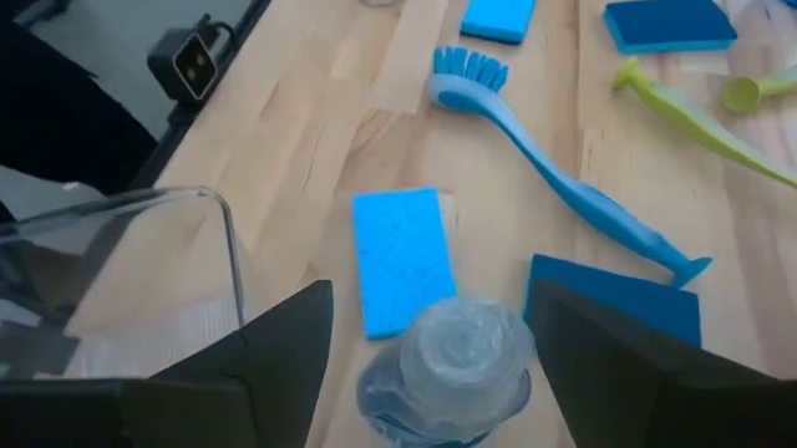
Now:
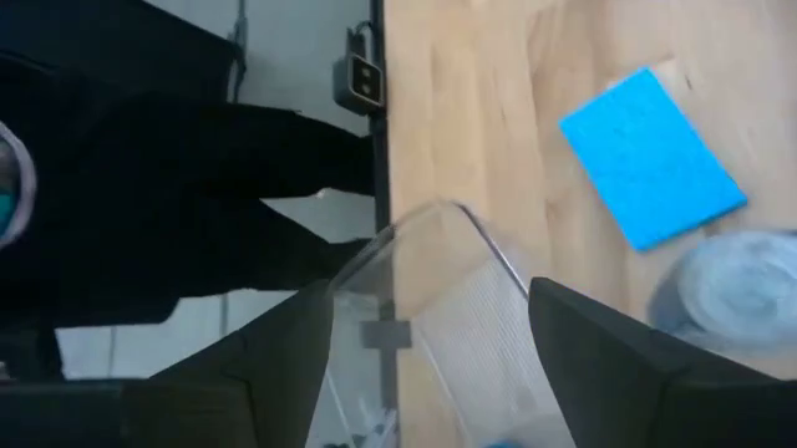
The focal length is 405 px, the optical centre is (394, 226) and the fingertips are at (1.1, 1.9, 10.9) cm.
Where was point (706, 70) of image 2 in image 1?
[470, 213]
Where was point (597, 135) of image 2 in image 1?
[377, 220]
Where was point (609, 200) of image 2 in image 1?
[364, 279]
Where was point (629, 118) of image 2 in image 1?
[406, 219]
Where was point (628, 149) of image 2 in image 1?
[397, 243]
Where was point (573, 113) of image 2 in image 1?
[367, 194]
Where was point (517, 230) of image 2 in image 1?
[269, 277]
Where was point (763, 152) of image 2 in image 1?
[485, 291]
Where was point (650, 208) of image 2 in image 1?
[393, 299]
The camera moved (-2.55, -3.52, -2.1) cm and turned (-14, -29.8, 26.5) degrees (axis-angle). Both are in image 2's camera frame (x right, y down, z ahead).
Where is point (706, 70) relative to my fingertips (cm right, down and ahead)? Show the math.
Same point in image 1: (470, 213)
Lens distortion: small
Corrected for the turn = (470, 213) rotated by (14, 29.8, -26.5) degrees = (695, -11)
Shift in y = -11 - 70 = -81 px
Pixels from centre = -11 - 226 = -237 px
Depth = (focal length * move down - pixels from centre * move ahead) / shift = (405 * (-3.52) - (-237) * (-2.1)) / (-81) = (-1425.6 - 497.7) / (-81) = -1923.3 / (-81) = 23.7 cm
Right of the camera ~ 18.5 cm
Down from the camera ~ -9.3 cm
Offset = (right, down, depth) - fingertips = (18.5, -9.3, 23.7) - (1.1, 1.9, 10.9) = (17.4, -11.2, 12.8) cm
Would the fingertips close on that exact spot? no
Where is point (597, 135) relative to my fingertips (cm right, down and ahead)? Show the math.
Same point in image 1: (377, 220)
Lens distortion: small
Corrected for the turn = (377, 220) rotated by (14, 29.8, -26.5) degrees = (573, 69)
Shift in y = 69 - 135 = -66 px
Pixels from centre = 69 - 226 = -157 px
Depth = (focal length * move down - pixels from centre * move ahead) / shift = (405 * (-3.52) - (-157) * (-2.1)) / (-66) = (-1425.6 - 329.7) / (-66) = -1755.3 / (-66) = 26.6 cm
Right of the camera ~ 13.4 cm
Down from the camera ~ -6.1 cm
Offset = (right, down, depth) - fingertips = (13.4, -6.1, 26.6) - (1.1, 1.9, 10.9) = (12.3, -8.0, 15.7) cm
Would the fingertips close on that exact spot? no
